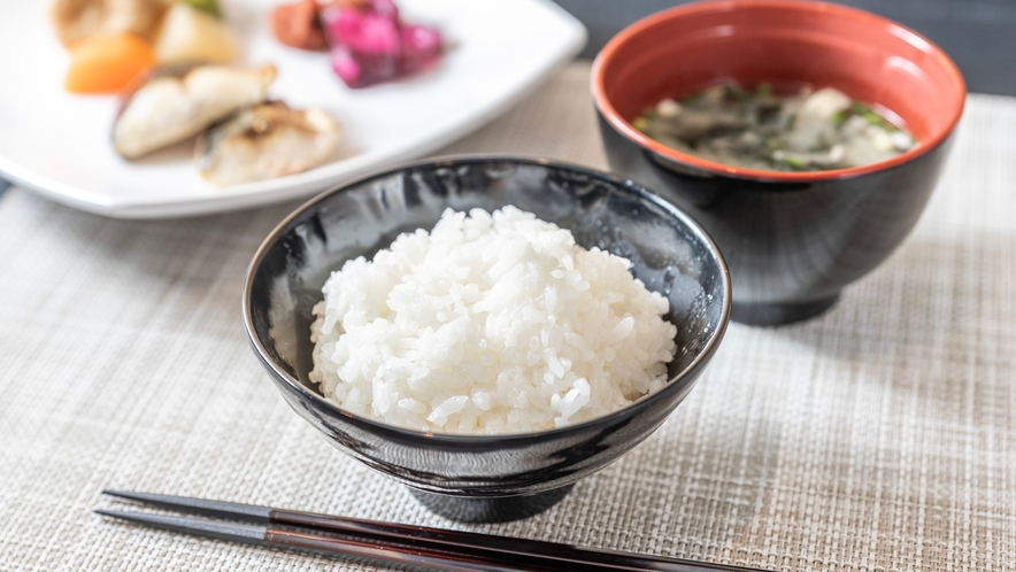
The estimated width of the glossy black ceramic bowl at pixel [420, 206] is 12.2 cm.
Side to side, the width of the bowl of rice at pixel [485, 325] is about 11.6 cm.
